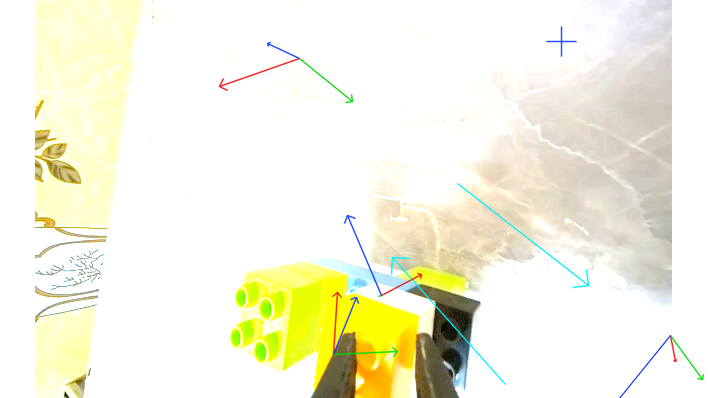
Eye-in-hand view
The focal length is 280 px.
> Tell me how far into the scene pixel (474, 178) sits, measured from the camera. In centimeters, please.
15.5 cm.
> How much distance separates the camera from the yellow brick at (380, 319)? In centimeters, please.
9.1 cm.
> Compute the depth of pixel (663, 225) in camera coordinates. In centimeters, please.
11.0 cm.
